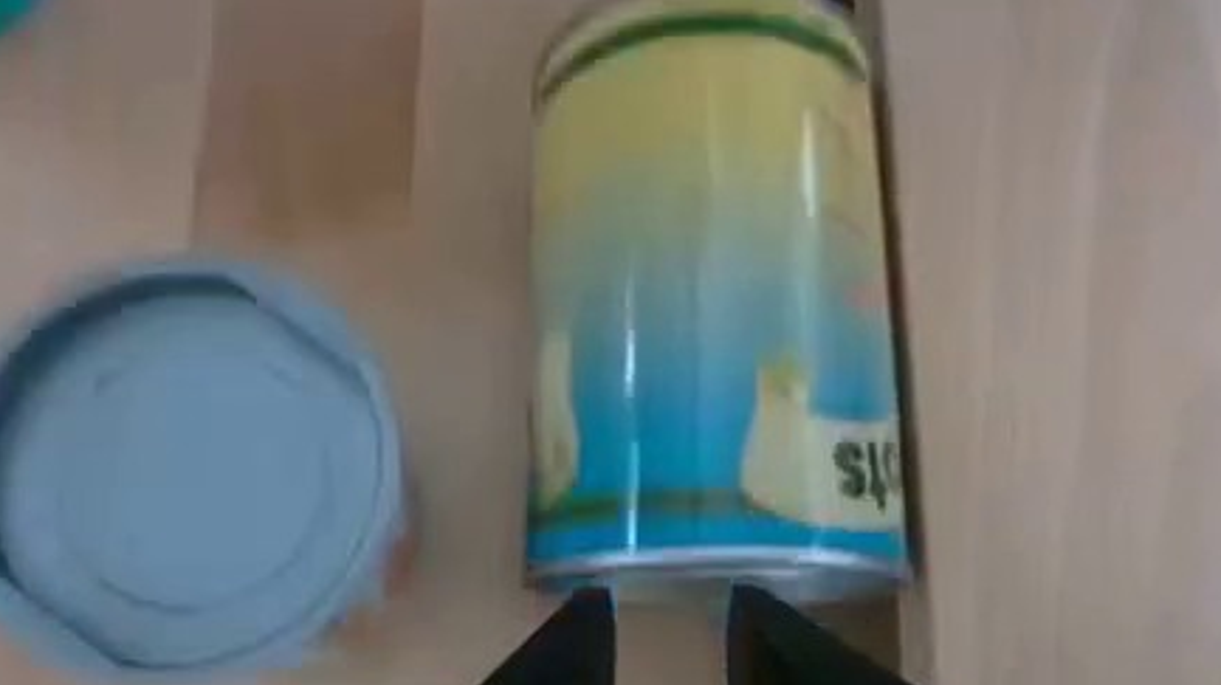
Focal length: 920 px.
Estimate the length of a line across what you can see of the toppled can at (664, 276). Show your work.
Physical span ≈ 6.3 cm
Edges: (531, 276), (892, 276)
Apparent span = 892 - 531 = 361 px
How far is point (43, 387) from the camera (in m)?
0.140
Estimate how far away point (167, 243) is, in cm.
20.4
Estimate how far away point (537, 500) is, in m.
0.153
